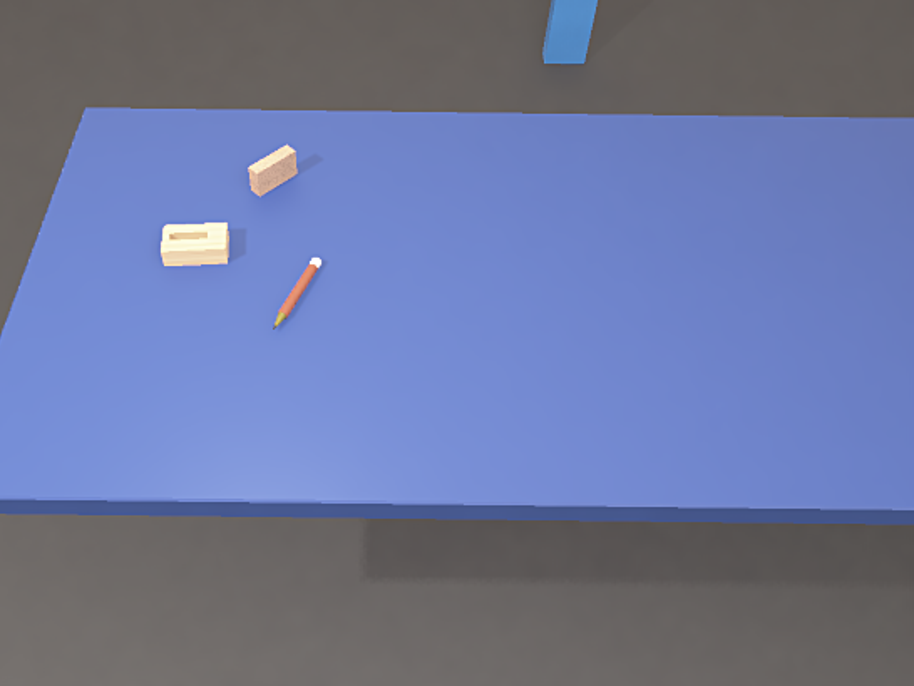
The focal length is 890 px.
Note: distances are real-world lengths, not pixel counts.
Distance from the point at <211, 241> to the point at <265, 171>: 113 mm
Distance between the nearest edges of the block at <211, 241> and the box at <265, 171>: 70 mm
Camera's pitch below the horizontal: 51 deg
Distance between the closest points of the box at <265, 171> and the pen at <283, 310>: 121 mm
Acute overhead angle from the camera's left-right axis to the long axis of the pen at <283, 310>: 71 deg
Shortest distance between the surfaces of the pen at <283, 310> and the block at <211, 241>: 82 mm
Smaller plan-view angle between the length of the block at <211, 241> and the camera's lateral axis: 7 deg
